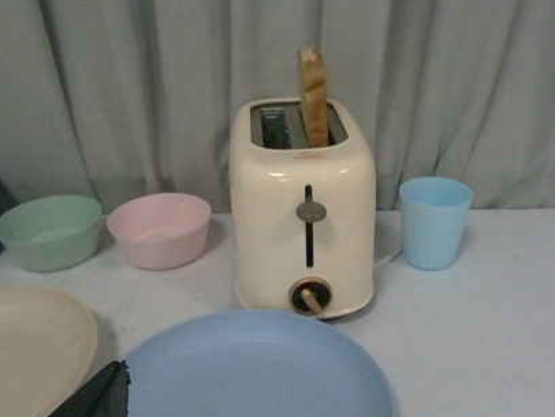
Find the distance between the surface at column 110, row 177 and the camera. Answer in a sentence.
Relative to the camera, the surface at column 110, row 177 sits at a depth of 69.1 cm.
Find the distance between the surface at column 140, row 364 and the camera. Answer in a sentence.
Relative to the camera, the surface at column 140, row 364 sits at a depth of 44.5 cm.
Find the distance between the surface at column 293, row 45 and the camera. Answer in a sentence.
Relative to the camera, the surface at column 293, row 45 sits at a depth of 60.4 cm.
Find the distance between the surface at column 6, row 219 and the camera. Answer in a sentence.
Relative to the camera, the surface at column 6, row 219 sits at a depth of 63.9 cm.
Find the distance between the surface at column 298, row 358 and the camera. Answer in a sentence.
Relative to the camera, the surface at column 298, row 358 sits at a depth of 46.5 cm.
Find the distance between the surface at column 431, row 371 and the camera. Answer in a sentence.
Relative to the camera, the surface at column 431, row 371 sits at a depth of 45.8 cm.
